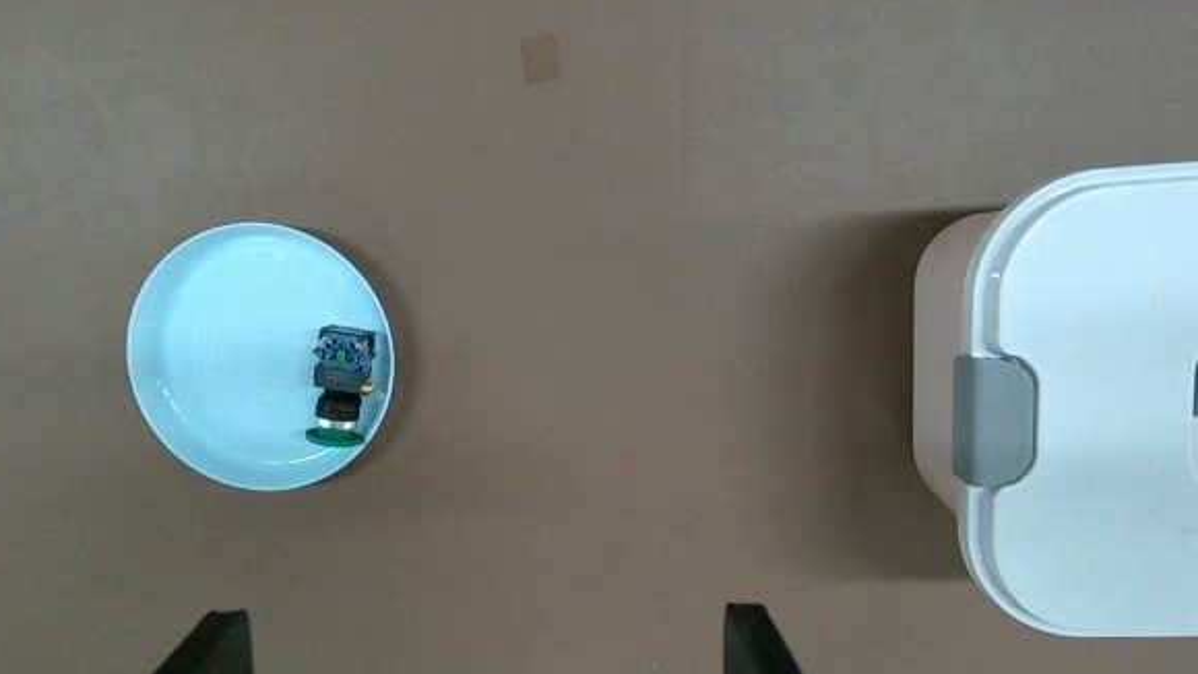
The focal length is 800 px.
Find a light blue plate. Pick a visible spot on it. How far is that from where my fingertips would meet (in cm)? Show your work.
Where the fingertips would meet: at (493, 622), depth ≈ 16.4 cm
Light blue plate: at (232, 311), depth ≈ 55.2 cm
Ahead = object depth - fingertip depth = 55.2 - 16.4 = 38.8 cm
Right of the fingertips ≈ -20.5 cm
Down from the fingertips ≈ -6.8 cm
Straight-line distance = √(ahead² + right² + down²) = √(38.8² + (-20.5)² + (-6.8)²) = 44.4 cm
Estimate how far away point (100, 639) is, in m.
0.59
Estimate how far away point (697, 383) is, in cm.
54.4
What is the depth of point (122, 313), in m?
0.56
